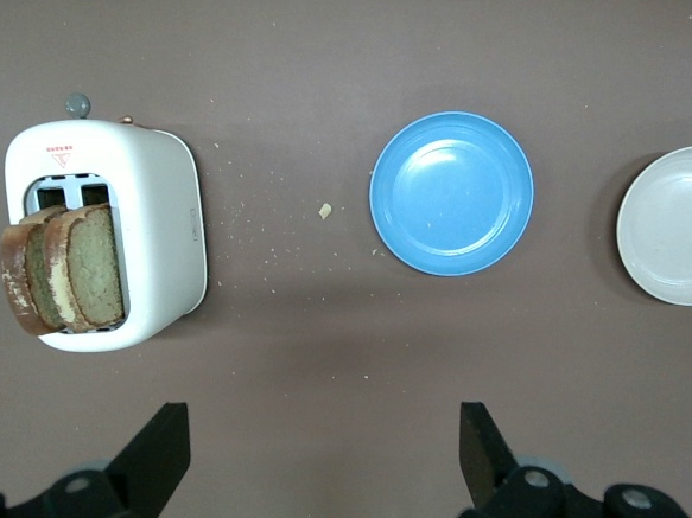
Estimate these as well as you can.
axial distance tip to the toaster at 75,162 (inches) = 10.4
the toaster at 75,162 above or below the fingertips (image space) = above
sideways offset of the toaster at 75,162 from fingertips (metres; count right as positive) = -0.247
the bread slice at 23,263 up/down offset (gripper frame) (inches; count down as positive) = -0.9
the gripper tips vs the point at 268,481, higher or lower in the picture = higher
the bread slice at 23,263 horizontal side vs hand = left
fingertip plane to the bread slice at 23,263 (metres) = 0.206
